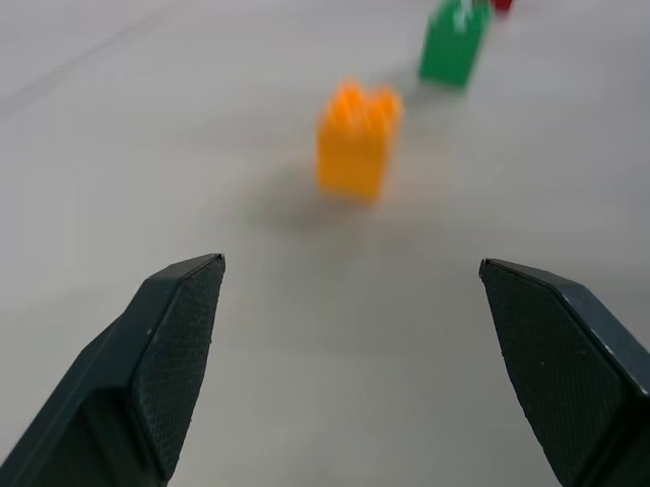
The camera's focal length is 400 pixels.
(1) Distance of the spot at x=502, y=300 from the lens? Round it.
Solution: 4 inches
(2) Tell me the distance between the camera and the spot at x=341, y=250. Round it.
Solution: 7 inches
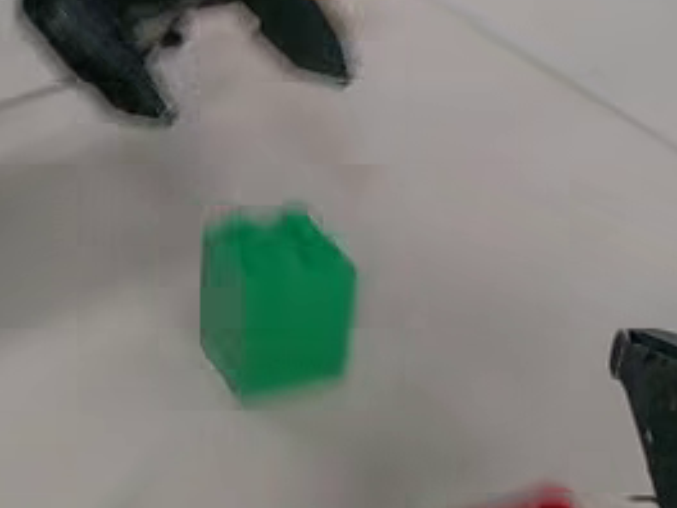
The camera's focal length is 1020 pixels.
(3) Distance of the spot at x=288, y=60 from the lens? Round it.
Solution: 14 inches
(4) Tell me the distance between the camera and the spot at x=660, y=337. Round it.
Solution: 4 inches
